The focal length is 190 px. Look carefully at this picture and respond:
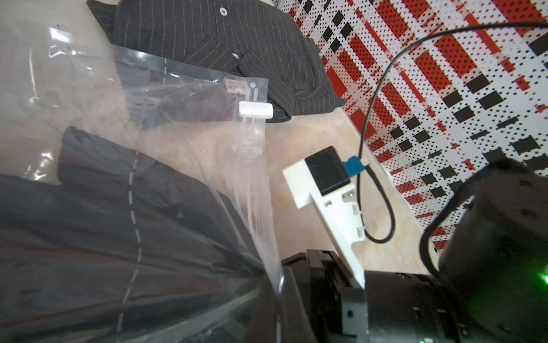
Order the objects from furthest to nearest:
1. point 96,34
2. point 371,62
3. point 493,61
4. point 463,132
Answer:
point 371,62
point 463,132
point 493,61
point 96,34

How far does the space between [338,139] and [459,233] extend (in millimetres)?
249

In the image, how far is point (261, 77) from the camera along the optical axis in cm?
28.8

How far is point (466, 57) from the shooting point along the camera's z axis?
0.977ft

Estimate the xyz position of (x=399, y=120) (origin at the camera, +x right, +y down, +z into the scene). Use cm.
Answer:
(25.2, -9.4, 39.2)

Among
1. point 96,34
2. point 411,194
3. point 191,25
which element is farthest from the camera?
point 411,194

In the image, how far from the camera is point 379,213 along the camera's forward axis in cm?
32.0

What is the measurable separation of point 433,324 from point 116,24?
35.8 centimetres

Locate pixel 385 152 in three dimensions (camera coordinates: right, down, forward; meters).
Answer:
(0.247, -0.035, 0.436)

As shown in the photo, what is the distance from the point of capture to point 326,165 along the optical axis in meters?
0.14

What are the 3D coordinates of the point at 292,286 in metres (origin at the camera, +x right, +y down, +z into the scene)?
(0.007, 0.046, 0.080)

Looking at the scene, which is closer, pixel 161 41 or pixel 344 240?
pixel 344 240

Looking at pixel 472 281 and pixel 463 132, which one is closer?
pixel 472 281

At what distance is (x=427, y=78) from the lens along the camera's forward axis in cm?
33.9

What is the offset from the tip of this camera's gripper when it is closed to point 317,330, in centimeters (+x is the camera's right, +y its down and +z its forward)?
(2.4, 3.7, 1.6)

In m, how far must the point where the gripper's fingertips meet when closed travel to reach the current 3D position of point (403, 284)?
0.09

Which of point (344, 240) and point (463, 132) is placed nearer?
point (344, 240)

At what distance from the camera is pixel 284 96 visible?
0.29 meters

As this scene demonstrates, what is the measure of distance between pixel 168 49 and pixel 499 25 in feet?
1.43

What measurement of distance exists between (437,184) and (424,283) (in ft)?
1.15

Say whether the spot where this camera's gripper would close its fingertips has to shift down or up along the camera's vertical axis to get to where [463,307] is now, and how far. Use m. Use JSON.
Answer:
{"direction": "down", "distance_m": 0.023}

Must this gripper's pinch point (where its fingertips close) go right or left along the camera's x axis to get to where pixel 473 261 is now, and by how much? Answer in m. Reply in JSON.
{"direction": "right", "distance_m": 0.103}

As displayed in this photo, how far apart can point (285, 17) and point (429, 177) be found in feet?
1.34

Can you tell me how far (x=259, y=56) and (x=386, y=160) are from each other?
0.34 m

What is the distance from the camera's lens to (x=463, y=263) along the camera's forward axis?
10.6 centimetres

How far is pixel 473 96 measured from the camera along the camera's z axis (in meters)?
0.31

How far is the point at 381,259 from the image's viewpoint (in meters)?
0.28
